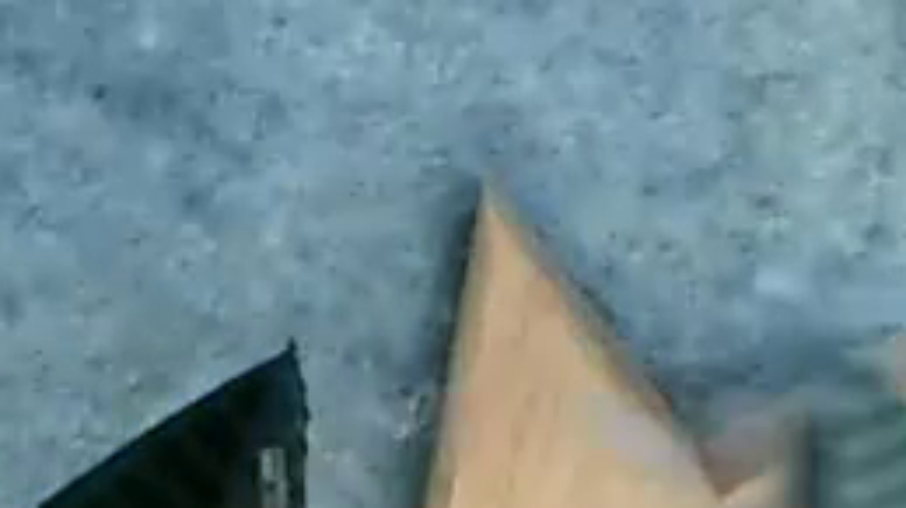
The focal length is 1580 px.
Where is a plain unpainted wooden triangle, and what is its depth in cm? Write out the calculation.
Position in the image: (568, 464)
Edges: (438, 428), (703, 475)
Apparent size = sqrt((703 - 438)^2 + (475 - 428)^2) = 269 px
Physical size: about 2.4 cm
Distance = focal length * physical size / apparent size = 1580 * 2.4 / 269 = 14.1 cm
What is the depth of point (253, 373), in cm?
12.7
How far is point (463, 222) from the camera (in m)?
0.14
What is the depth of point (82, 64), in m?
0.13
